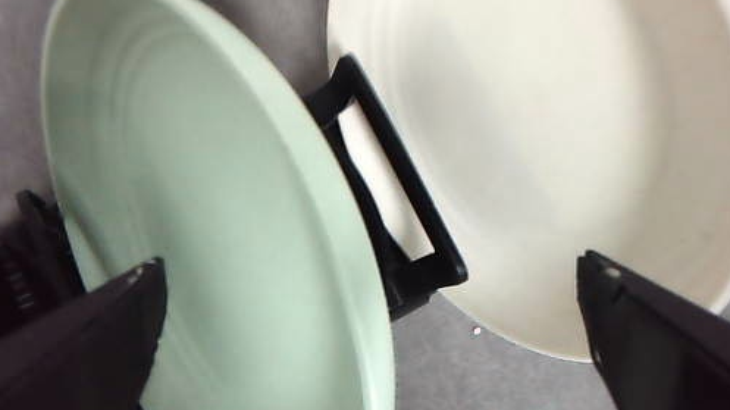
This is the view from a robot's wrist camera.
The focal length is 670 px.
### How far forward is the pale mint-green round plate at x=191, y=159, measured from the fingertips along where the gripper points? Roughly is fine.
Something like 11 centimetres.

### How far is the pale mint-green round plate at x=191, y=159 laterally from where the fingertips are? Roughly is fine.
About 7 centimetres left, I think.

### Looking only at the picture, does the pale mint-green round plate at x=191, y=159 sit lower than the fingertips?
No.

